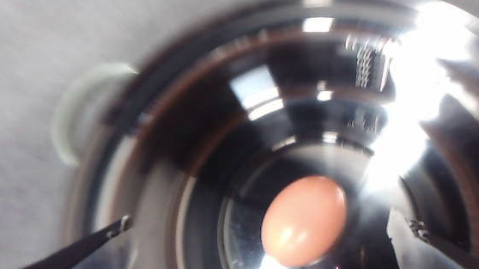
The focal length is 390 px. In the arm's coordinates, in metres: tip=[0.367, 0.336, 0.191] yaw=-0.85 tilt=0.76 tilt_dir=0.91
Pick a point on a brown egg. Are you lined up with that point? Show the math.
Brown egg: at (304, 220)
Spot straight below the gripper: (291, 255)
Offset right in the image ≈ 0.008 m
Offset up in the image ≈ 0.017 m
Image right, in the arm's axes = (cos(yaw), sin(yaw)) = (cos(-0.85), sin(-0.85)) = (0.660, -0.751)
Image up, in the arm's axes = (-sin(yaw), cos(yaw)) = (0.751, 0.660)
Move = offset right × image right + offset up × image up = 0.008 × (0.660, -0.751) + 0.017 × (0.751, 0.660) = (0.018, 0.005) m
Goal = tip + move = (0.367, 0.336) + (0.018, 0.005) = (0.385, 0.341) m
Distance to move = √(0.018² + 0.005²) = 0.019 m
Lined up (within 0.02 m)? 0.019 < 0.02, so yes
